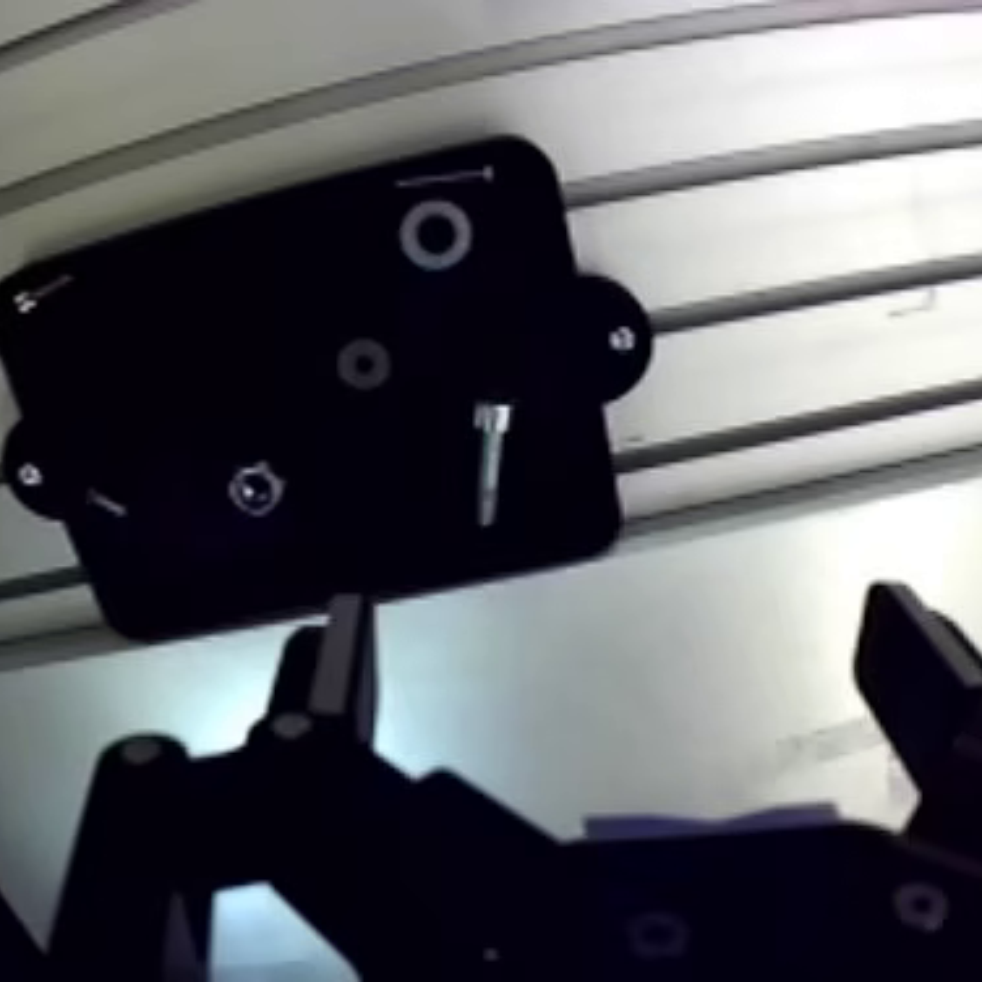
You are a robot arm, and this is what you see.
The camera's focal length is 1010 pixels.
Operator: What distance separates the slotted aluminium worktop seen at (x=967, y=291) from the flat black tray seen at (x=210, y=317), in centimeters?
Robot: approx. 27.6 centimeters
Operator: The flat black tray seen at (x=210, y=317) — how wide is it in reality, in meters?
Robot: approx. 0.154 meters
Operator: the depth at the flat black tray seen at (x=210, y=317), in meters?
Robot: approx. 0.334 meters
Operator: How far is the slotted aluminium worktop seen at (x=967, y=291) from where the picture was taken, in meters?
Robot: approx. 0.333 meters
